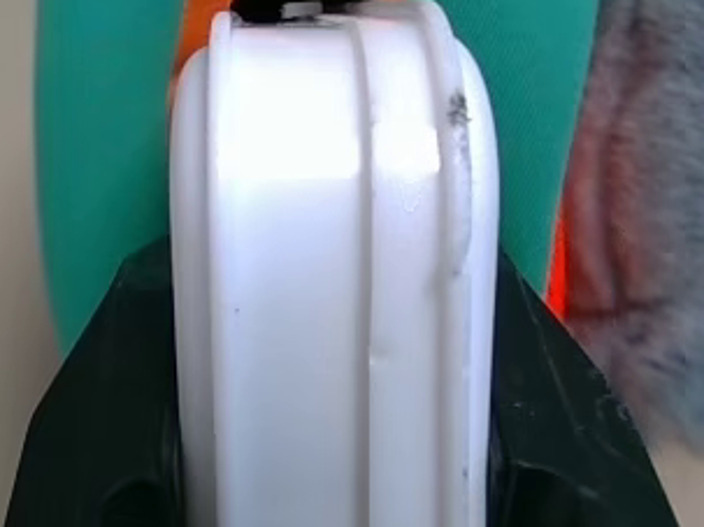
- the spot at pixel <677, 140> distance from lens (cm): 13.4
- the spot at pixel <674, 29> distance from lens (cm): 13.6
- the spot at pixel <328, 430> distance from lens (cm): 8.2
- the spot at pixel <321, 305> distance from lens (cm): 7.9
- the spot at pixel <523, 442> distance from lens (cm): 8.2
